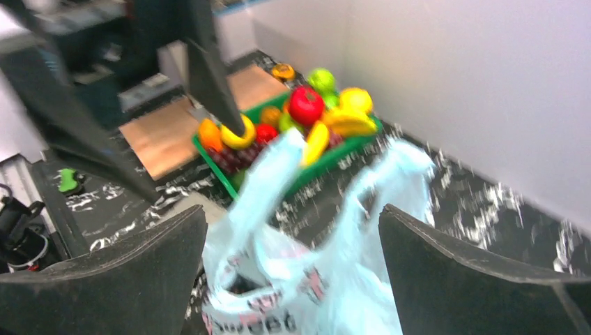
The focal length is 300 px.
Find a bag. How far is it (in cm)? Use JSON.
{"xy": [325, 285], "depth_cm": 30.4}
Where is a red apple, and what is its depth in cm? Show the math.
Location: (306, 102)
Endpoints: (292, 93), (318, 119)
Size in pixels = sqrt((318 - 292)^2 + (119 - 93)^2) = 37 px
Physical size: about 7.8 cm
Depth = focal length * physical size / size in pixels = 300 * 7.8 / 37 = 63.2 cm
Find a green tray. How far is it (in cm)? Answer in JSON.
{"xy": [353, 144], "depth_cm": 65.4}
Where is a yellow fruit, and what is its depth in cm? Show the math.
Location: (355, 100)
Endpoints: (339, 96), (372, 103)
Size in pixels = sqrt((372 - 339)^2 + (103 - 96)^2) = 34 px
Physical size: about 7.4 cm
Depth = focal length * physical size / size in pixels = 300 * 7.4 / 34 = 65.3 cm
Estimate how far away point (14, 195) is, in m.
0.676
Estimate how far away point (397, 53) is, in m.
0.646
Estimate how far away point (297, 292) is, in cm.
32.6
